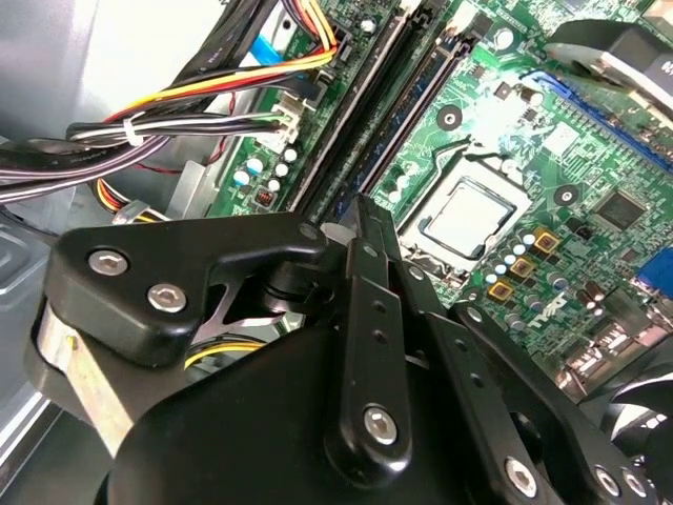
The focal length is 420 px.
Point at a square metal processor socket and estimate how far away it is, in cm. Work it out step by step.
Location: (473, 205)
Edges: (432, 257), (500, 172)
Apparent size = √((500 - 432)² + (257 - 172)²) = 109 px
Actual size ≈ 5.6 cm
Depth = focal length × actual size / apparent size = 420 × 5.6 / 109 = 21.6 cm
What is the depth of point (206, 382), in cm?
6.8
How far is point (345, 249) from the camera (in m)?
0.127
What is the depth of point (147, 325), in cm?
6.8
